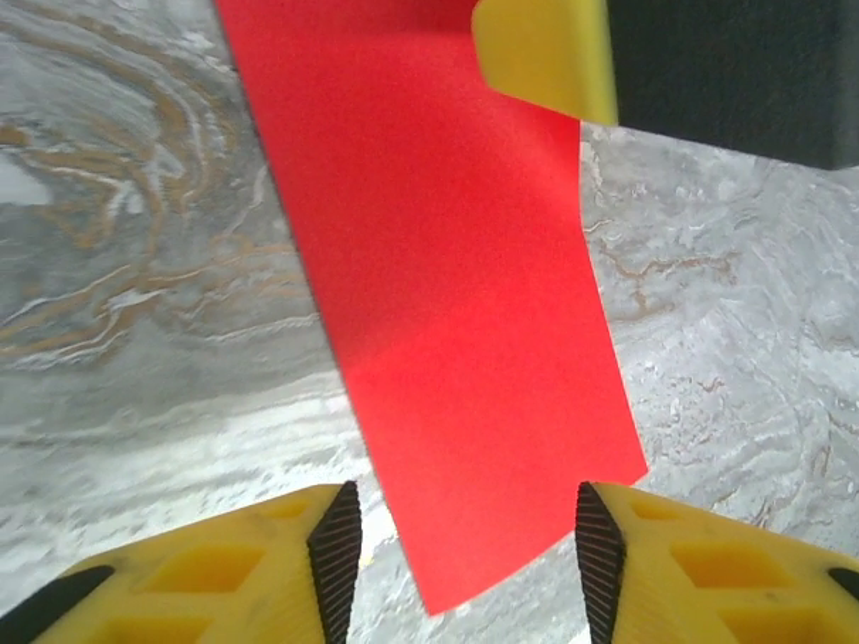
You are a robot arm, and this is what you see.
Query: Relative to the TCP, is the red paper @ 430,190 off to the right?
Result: Nope.
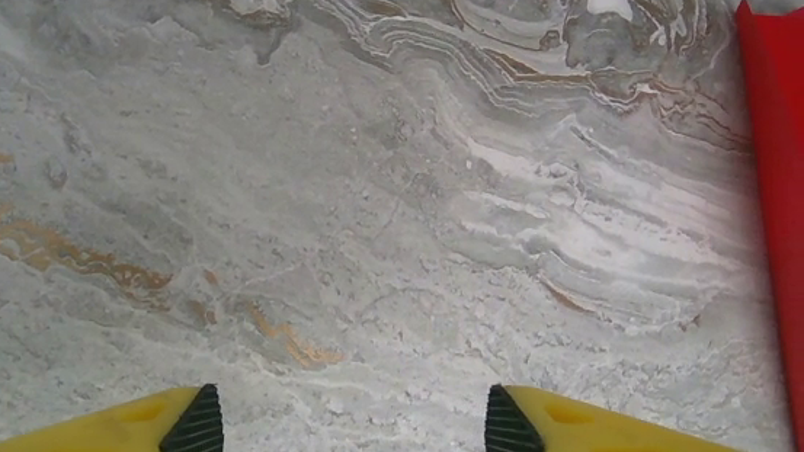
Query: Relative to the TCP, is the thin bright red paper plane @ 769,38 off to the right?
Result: Yep.
